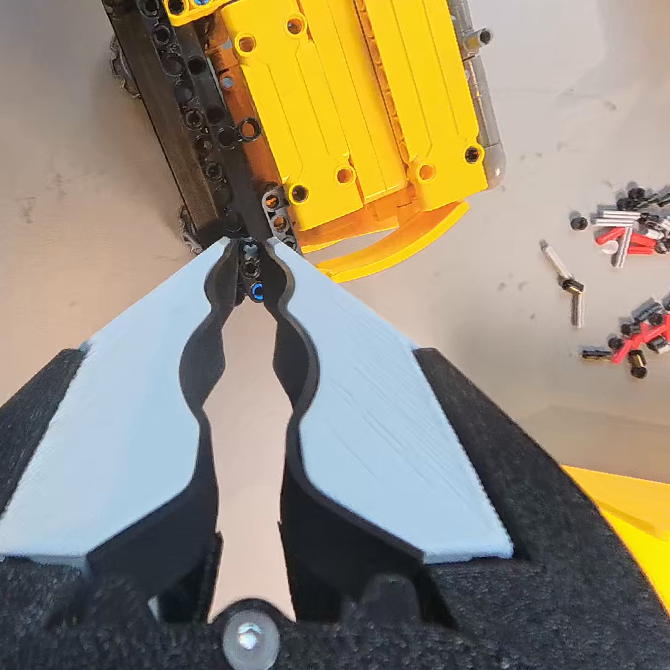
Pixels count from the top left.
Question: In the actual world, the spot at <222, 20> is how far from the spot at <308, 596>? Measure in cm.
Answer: Roughly 29.2 cm.

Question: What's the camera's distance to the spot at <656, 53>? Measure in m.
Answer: About 0.314 m.

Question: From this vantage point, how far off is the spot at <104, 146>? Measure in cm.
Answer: 23.7 cm from the camera.

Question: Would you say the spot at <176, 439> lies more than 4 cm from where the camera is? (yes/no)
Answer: Yes.

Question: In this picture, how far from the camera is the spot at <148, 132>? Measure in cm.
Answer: Close to 24.3 cm.

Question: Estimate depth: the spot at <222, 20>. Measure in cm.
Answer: Close to 15.2 cm.

